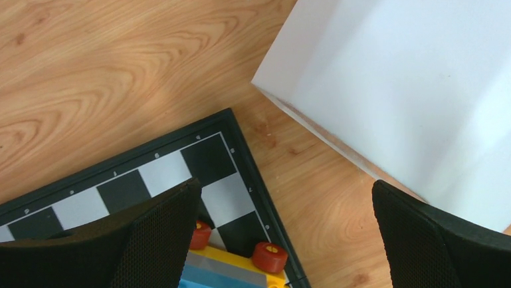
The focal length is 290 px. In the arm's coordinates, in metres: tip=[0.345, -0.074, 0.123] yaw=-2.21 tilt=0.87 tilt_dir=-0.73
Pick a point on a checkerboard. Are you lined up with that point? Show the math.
Checkerboard: at (202, 151)
Spot straight below the gripper: (273, 167)
Offset right in the image ≈ -0.059 m
Offset up in the image ≈ 0.014 m
Image right, in the arm's axes = (cos(yaw), sin(yaw)) = (cos(-2.21), sin(-2.21)) = (-0.597, -0.803)
Image up, in the arm's axes = (-sin(yaw), cos(yaw)) = (0.803, -0.597)
Move = offset right × image right + offset up × image up = -0.059 × (-0.597, -0.803) + 0.014 × (0.803, -0.597) = (0.046, 0.039) m
Goal = tip + move = (0.345, -0.074) + (0.046, 0.039) = (0.391, -0.035) m
Length of the move = √(0.046² + 0.039²) = 0.060 m
Lined up (within 0.02 m)? 0.060 ≥ 0.02, so no
